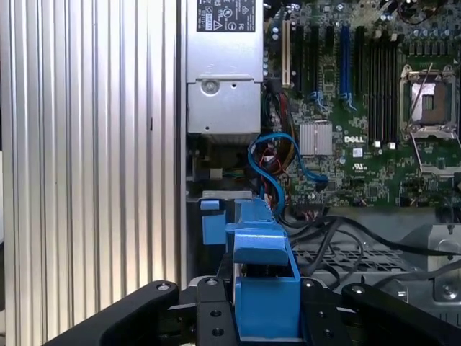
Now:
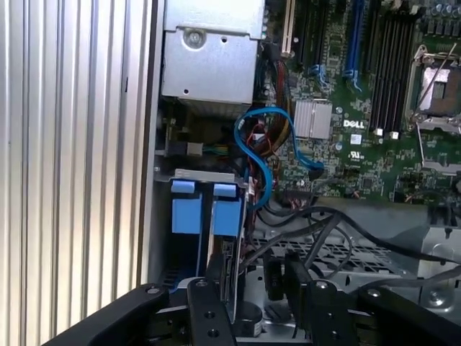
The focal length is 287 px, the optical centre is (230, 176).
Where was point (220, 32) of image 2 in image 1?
[230, 79]
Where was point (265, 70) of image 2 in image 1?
[269, 100]
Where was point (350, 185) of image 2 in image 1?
[357, 194]
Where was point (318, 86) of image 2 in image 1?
[318, 110]
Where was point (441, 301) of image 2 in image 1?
[455, 294]
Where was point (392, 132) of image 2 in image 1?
[389, 143]
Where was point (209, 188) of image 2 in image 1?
[231, 204]
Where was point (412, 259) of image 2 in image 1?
[421, 256]
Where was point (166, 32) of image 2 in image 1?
[188, 84]
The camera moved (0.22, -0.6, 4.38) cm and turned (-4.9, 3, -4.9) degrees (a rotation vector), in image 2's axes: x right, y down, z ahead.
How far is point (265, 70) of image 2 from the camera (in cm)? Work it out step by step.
Same point in image 1: (269, 100)
Lens distortion: small
With the camera's turn undone = (269, 100) rotated by (4.9, -3, 4.9) degrees = (262, 77)
Disparity in y = 77 − 70 = 7 px, too small to triangulate
Estimated depth ≈ 30.4 cm
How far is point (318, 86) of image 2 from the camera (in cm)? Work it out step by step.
Same point in image 1: (318, 110)
Lens distortion: small
With the camera's turn undone = (318, 110) rotated by (4.9, -3, 4.9) degrees = (310, 92)
Disparity in x = 310 − 318 = -8 px, too small to triangulate
Estimated depth ≈ 34.0 cm
